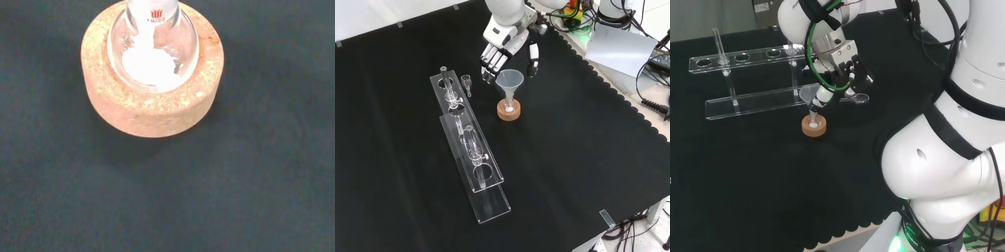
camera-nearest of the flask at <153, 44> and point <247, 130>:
flask at <153, 44>
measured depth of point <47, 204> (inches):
9.6
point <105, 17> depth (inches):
10.5
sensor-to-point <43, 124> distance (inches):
10.5
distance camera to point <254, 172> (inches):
10.3
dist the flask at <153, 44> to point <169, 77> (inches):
0.8
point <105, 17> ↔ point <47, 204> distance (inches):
4.3
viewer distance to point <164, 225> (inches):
9.6
